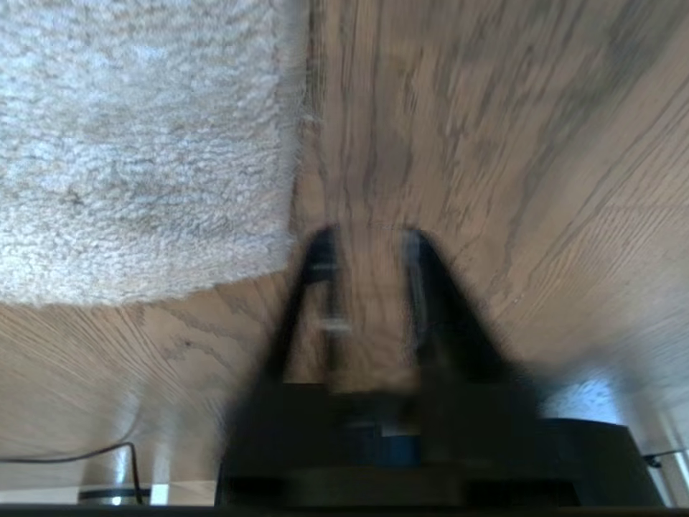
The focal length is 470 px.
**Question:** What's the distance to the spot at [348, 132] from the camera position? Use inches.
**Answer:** 7.6

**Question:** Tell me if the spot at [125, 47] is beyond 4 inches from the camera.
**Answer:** Yes

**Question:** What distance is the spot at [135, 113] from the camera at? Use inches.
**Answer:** 6.2

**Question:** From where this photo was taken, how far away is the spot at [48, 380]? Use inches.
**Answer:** 16.9

